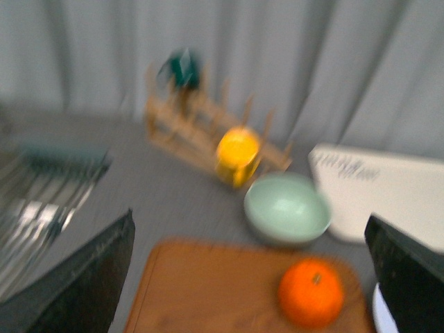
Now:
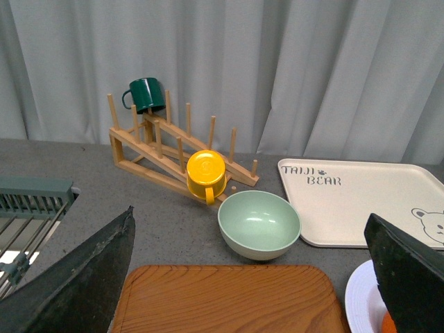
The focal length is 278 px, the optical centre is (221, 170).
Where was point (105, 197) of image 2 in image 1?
[136, 169]
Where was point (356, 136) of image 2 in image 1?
[400, 128]
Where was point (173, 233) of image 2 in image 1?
[199, 210]
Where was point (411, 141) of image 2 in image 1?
out of view
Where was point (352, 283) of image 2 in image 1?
hidden
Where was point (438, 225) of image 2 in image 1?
out of view
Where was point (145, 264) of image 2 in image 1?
[171, 237]
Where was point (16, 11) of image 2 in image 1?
out of view
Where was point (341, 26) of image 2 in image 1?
out of view
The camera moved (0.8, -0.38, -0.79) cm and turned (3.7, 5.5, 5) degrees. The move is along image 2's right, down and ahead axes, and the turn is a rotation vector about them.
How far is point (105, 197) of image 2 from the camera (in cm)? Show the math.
Match in image 1: (136, 169)
Lens distortion: small
Corrected for the turn = (136, 169) rotated by (-3.7, -5.5, -5) degrees = (107, 196)
Parallax in x = 107 - 105 = 2 px, too small to triangulate
Estimated depth ≈ 55.9 cm
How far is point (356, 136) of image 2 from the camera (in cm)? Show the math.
Match in image 1: (400, 128)
Lens distortion: small
Corrected for the turn = (400, 128) rotated by (-3.7, -5.5, -5) degrees = (360, 135)
Parallax in x = 360 - 356 = 4 px, too small to triangulate
Estimated depth ≈ 71.1 cm
